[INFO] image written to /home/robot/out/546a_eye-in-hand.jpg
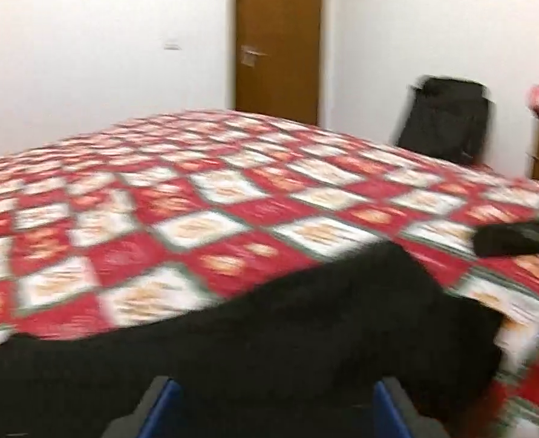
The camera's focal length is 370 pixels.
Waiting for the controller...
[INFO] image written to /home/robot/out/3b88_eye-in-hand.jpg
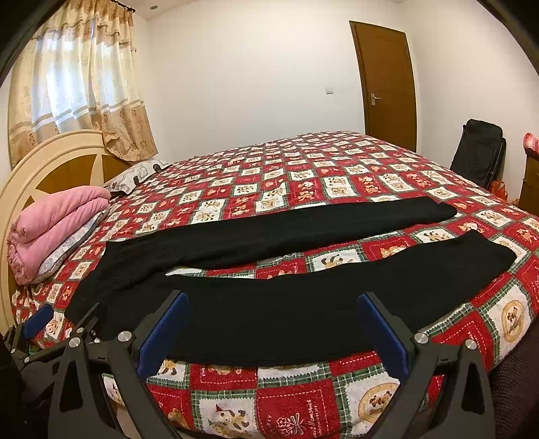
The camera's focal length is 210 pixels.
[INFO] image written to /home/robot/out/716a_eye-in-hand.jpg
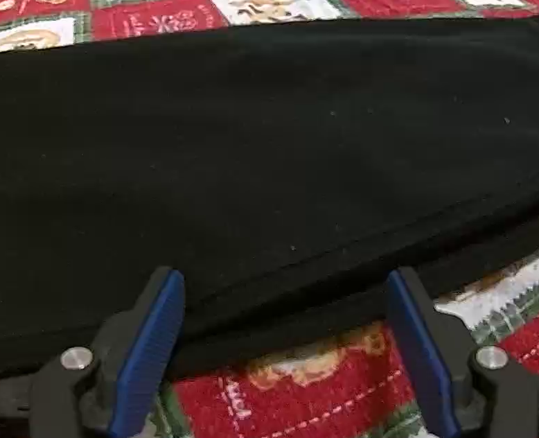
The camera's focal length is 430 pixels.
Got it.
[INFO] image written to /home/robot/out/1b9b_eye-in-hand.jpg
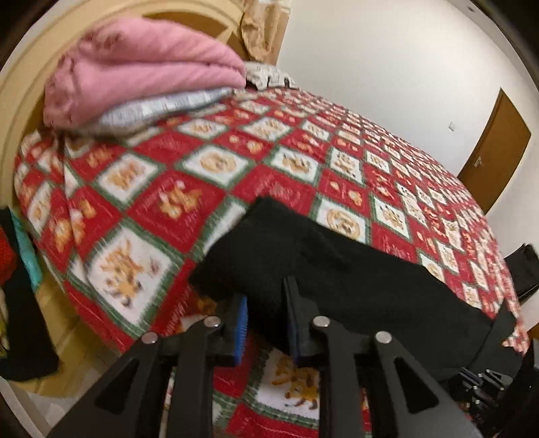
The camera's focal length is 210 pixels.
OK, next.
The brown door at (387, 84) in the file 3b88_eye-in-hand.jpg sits 181.2 cm from the camera.
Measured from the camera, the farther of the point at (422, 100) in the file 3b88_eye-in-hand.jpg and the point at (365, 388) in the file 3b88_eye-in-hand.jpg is the point at (422, 100) in the file 3b88_eye-in-hand.jpg.
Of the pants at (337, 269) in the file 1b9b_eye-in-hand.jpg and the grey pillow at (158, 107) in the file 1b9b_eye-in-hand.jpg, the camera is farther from the grey pillow.
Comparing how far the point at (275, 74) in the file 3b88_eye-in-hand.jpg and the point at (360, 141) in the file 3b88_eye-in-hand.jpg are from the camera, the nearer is the point at (360, 141) in the file 3b88_eye-in-hand.jpg.
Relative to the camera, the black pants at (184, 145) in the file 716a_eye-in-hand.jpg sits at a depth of 15.2 cm.
